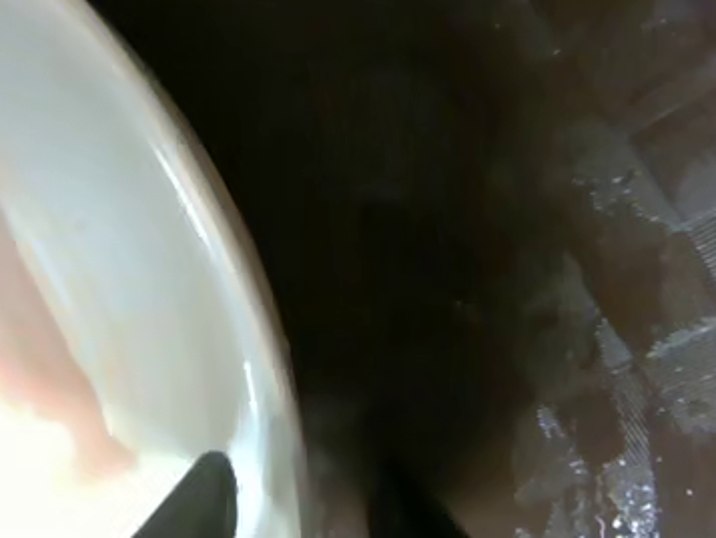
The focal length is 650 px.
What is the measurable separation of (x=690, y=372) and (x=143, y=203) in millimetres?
77

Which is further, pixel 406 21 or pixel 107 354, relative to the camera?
pixel 107 354

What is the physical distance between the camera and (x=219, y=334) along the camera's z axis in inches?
3.79

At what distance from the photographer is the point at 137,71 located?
3.48 inches

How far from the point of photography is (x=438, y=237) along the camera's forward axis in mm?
87

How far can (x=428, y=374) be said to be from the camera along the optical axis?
0.307 ft

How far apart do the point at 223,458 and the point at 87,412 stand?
3.0 centimetres

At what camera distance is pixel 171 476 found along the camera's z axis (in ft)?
0.34

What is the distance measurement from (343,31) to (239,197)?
0.03 metres

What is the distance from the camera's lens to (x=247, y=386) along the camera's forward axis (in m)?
0.10

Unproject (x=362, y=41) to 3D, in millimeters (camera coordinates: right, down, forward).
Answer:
(0, -29, 82)

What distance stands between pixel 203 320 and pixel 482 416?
4.2cm

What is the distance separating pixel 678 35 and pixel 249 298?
0.206 feet

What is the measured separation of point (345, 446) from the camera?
0.10m

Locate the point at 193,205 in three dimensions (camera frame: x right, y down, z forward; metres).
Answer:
(-0.024, -0.009, 0.092)

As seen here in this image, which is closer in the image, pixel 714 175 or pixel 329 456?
pixel 714 175

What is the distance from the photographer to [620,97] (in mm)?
78

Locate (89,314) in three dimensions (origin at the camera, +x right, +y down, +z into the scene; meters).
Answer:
(-0.043, 0.007, 0.100)

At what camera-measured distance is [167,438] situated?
10.3 centimetres

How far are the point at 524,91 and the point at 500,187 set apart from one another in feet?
0.04

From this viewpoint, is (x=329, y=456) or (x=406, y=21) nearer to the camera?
(x=406, y=21)
